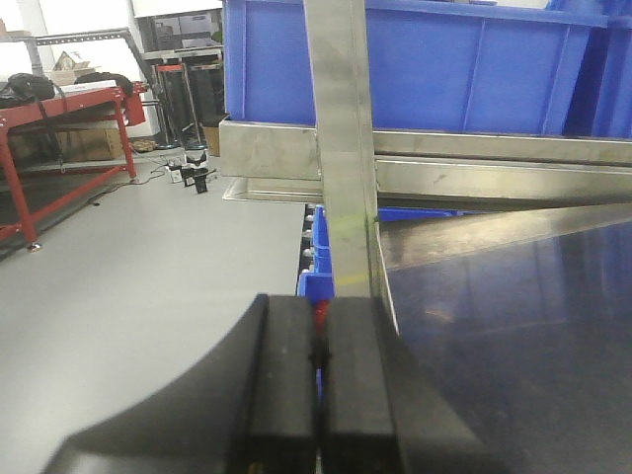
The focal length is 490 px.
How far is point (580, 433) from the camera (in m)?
0.269
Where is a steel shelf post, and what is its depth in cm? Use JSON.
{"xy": [347, 149], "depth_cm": 56.6}
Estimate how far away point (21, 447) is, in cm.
131.5
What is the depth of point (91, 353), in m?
1.685
